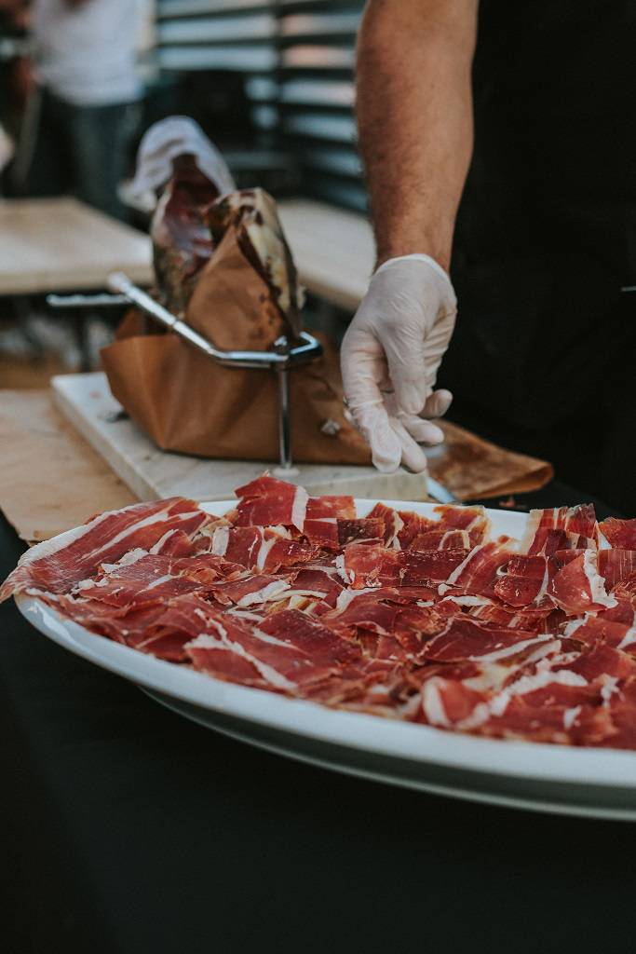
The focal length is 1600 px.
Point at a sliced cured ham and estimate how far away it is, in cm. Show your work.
Pixel: (397, 565)
Endpoints: (343, 566), (464, 559)
Size in pixels = √((464 - 343)² + (566 - 559)²) = 121 px
Real size ≈ 8.9 cm
Depth = focal length × real size / size in pixels = 1600 × 8.9 / 121 = 117.7 cm
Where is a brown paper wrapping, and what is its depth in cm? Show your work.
Pixel: (250, 398)
Endpoints: (117, 336), (537, 485)
Size in pixels = √((537 - 117)² + (485 - 336)²) = 446 px
Real size ≈ 42.5 cm
Depth = focal length × real size / size in pixels = 1600 × 42.5 / 446 = 152.5 cm
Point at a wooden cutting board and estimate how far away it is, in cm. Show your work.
Pixel: (200, 472)
Endpoints: (57, 406), (424, 498)
Size in pixels = √((424 - 57)² + (498 - 406)²) = 378 px
Real size ≈ 35.4 cm
Depth = focal length × real size / size in pixels = 1600 × 35.4 / 378 = 149.8 cm
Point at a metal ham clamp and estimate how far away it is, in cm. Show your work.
Pixel: (224, 358)
Endpoints: (50, 294), (289, 385)
Size in pixels = √((289 - 50)² + (385 - 294)²) = 256 px
Real size ≈ 23.6 cm
Depth = focal length × real size / size in pixels = 1600 × 23.6 / 256 = 147.5 cm
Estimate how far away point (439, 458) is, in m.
1.564
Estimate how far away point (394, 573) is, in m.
1.169
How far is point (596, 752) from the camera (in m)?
0.946
